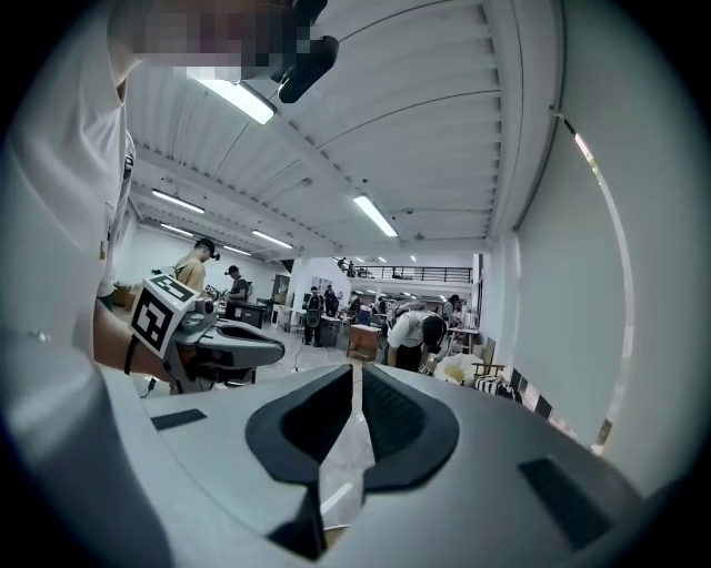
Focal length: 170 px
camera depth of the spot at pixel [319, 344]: 4.260 m
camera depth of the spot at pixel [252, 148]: 1.544 m
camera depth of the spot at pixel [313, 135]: 1.403 m
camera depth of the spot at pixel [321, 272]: 4.942 m
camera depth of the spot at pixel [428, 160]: 1.520 m
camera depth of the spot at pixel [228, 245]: 4.352 m
